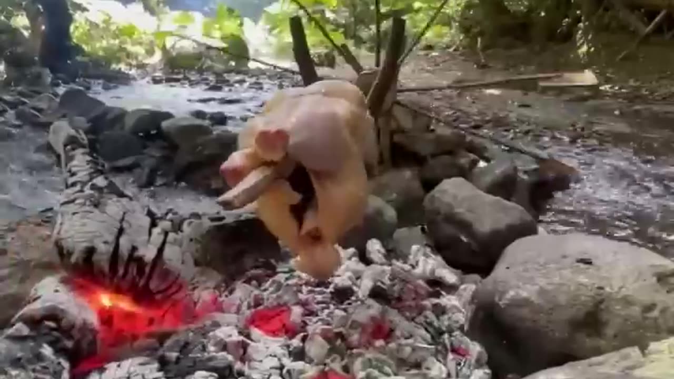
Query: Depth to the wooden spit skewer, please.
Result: I'd say 1.51 m.
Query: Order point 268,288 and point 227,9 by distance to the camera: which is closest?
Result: Going with point 268,288.
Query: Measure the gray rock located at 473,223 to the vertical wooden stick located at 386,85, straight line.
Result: Around 0.35 m.
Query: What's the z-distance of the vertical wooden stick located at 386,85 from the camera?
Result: Somewhere near 2.17 m.
